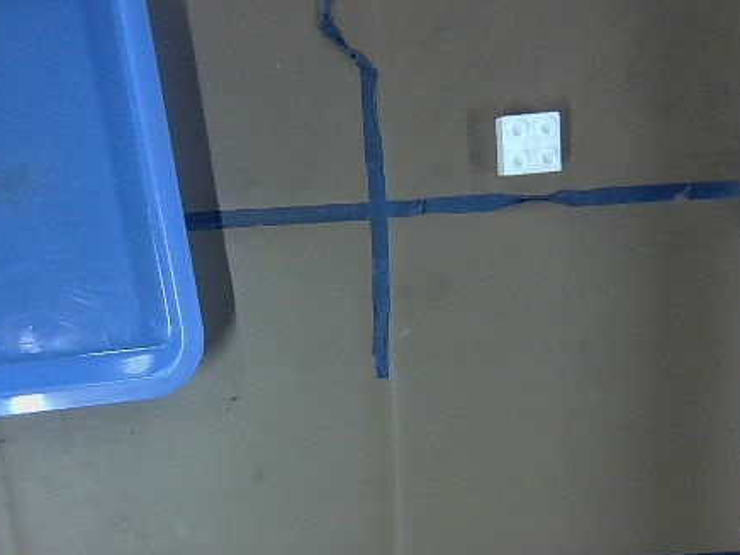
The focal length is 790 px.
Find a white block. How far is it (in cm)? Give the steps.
Position in the image: (530, 136)
Endpoints: (498, 145), (560, 142)
Size in pixels = sqrt((560 - 498)^2 + (145 - 142)^2) = 62 px
Real size ≈ 3.5 cm
Distance from the camera = focal length * real size / size in pixels = 790 * 3.5 / 62 = 44.6 cm
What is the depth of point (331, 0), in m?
0.430
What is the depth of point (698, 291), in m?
0.474
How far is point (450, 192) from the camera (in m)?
0.457
